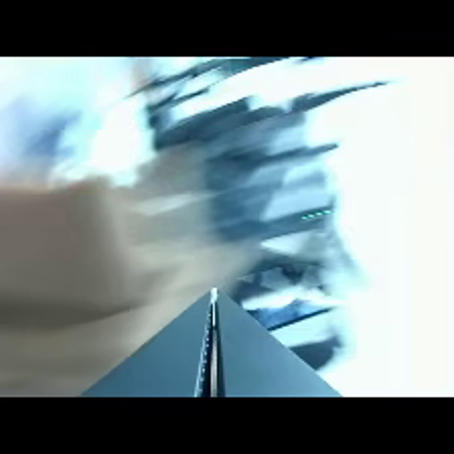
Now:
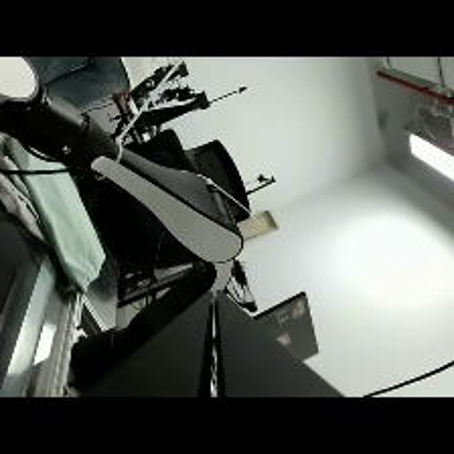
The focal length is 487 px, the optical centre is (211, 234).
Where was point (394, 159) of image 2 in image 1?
out of view
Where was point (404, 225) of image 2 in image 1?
out of view
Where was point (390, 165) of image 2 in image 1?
out of view
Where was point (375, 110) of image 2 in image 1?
out of view
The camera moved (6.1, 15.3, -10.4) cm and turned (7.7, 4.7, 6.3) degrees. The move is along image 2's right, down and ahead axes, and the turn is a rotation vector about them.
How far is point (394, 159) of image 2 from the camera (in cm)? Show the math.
In image 1: out of view, so can't triangulate
Estimated depth ≈ 514.3 cm
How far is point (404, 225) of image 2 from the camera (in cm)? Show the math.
In image 1: out of view, so can't triangulate
Estimated depth ≈ 433.0 cm
